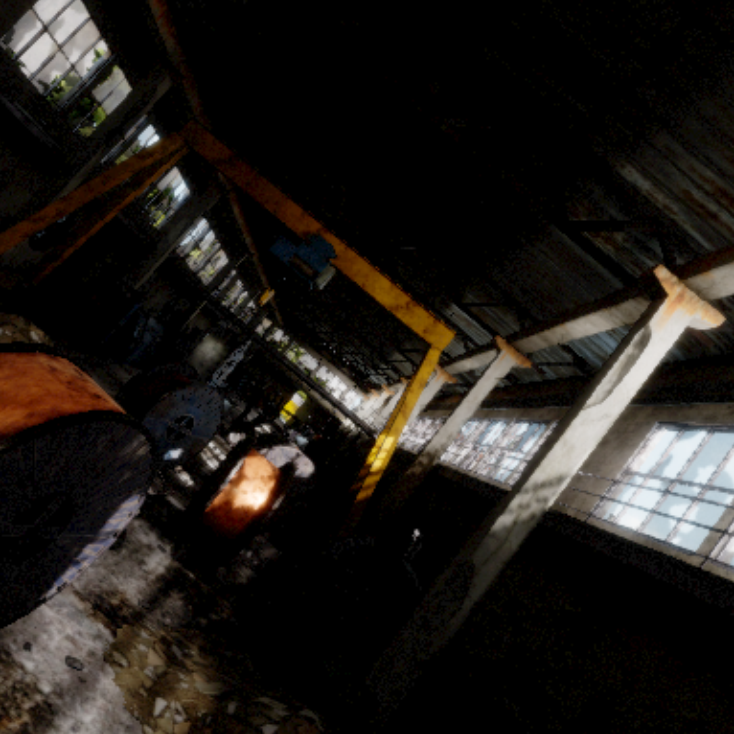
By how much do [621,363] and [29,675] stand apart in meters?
7.93

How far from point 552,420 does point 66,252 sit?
15378 mm

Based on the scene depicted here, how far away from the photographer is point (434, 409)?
40.7 m

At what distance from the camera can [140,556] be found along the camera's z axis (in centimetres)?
826

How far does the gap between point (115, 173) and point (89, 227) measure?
2128 mm

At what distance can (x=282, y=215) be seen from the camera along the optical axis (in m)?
16.7

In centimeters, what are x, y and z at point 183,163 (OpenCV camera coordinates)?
(-856, -941, 2802)

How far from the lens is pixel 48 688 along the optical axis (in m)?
4.79

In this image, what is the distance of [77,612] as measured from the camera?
6.00 metres

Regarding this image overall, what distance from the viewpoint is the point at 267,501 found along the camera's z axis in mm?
9652

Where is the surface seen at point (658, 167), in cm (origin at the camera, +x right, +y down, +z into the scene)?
(475, -327, 1007)

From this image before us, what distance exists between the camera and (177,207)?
31096 mm

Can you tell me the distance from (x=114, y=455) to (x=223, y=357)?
11.1m

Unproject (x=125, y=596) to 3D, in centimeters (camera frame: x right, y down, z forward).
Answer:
(-276, 261, 698)

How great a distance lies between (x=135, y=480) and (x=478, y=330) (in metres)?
20.6

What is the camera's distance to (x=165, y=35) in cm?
1538

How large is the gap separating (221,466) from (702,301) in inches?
321

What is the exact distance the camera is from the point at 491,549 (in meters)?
8.48
